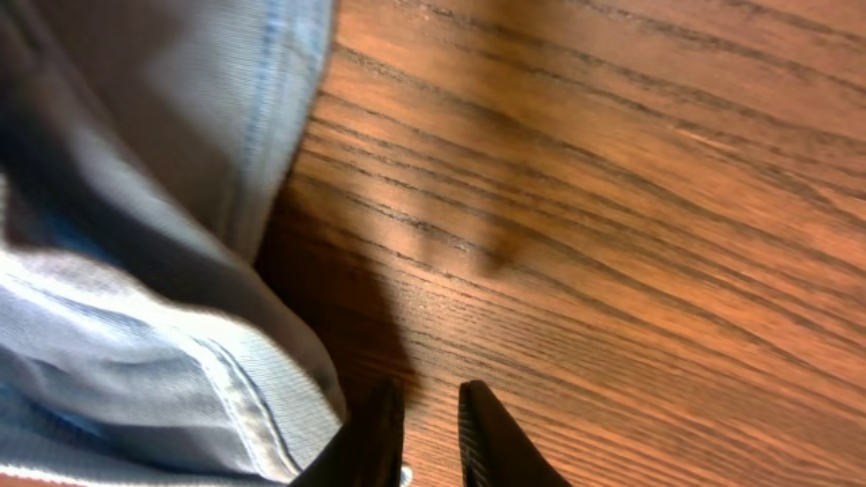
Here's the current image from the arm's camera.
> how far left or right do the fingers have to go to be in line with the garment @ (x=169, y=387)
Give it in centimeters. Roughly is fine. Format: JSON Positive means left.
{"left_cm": 7}
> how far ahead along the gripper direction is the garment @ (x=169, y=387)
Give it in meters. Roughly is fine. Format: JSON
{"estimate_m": 0.02}
